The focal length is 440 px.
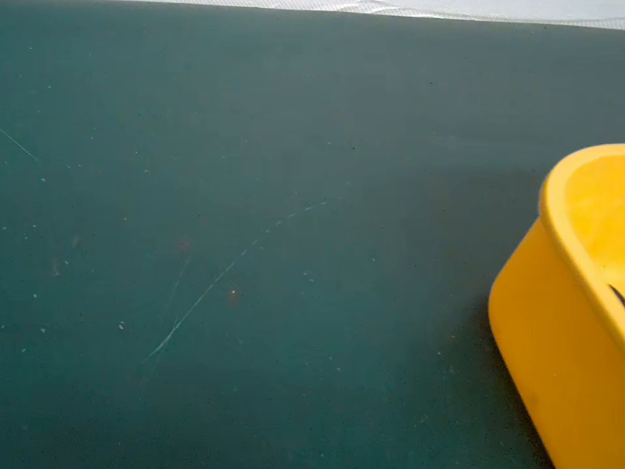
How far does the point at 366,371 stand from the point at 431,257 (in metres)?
0.074

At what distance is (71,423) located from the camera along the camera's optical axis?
14.3 centimetres

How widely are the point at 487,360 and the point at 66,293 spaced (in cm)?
18.4

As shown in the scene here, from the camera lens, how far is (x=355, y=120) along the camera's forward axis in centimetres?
30.6

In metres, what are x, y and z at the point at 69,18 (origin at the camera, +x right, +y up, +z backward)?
(-0.198, 0.167, -0.328)

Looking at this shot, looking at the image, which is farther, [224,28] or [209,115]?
[224,28]

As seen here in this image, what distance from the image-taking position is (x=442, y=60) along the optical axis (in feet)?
1.237

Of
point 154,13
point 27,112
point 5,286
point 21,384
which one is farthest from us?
point 154,13

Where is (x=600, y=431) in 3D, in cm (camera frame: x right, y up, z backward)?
(8.5, -5.8, -16.2)

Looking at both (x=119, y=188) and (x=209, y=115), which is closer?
(x=119, y=188)

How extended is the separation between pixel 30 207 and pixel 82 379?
3.92 inches

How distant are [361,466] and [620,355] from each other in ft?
0.273

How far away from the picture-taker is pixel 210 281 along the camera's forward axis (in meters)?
0.200

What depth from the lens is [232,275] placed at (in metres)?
0.205

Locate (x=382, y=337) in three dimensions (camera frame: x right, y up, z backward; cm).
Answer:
(2.8, -4.2, -20.3)

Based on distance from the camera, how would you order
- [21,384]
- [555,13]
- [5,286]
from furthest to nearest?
[555,13]
[5,286]
[21,384]

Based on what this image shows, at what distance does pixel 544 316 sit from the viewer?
18.0 cm

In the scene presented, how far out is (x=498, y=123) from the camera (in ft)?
1.089

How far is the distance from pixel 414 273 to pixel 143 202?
140 mm

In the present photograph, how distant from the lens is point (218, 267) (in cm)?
20.6

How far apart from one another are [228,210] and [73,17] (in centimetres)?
23.7

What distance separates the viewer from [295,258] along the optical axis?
221mm

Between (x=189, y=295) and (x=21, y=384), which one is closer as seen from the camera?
(x=21, y=384)
